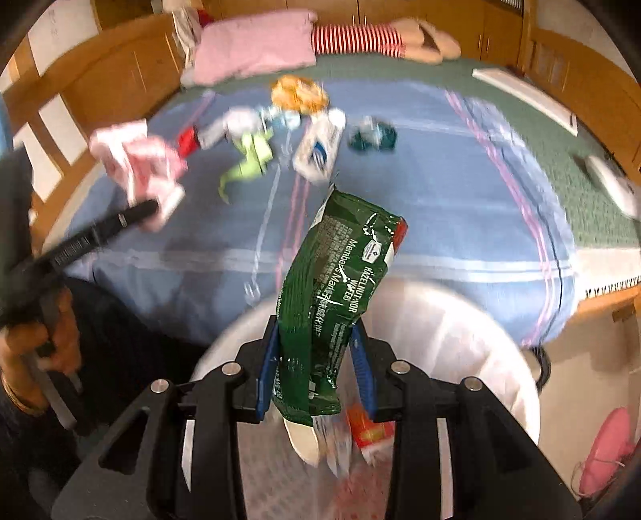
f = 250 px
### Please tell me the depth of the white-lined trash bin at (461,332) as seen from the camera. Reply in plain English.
The camera sees the white-lined trash bin at (461,332) at a depth of 16.4 centimetres.

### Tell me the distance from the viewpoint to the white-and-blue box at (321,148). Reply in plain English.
The white-and-blue box at (321,148) is at a depth of 31.9 centimetres.

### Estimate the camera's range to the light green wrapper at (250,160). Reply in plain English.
The distance between the lens and the light green wrapper at (250,160) is 34.2 centimetres.

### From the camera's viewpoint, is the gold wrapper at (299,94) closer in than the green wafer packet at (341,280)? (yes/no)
no

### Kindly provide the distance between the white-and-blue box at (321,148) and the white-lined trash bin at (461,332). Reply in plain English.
Straight-line distance, the white-and-blue box at (321,148) to the white-lined trash bin at (461,332): 28.4 centimetres.

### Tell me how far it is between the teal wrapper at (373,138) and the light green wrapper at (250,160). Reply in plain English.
The distance separating the teal wrapper at (373,138) and the light green wrapper at (250,160) is roughly 18.5 centimetres.

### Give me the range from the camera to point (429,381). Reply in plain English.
Point (429,381) has a depth from the camera of 6.8 centimetres.

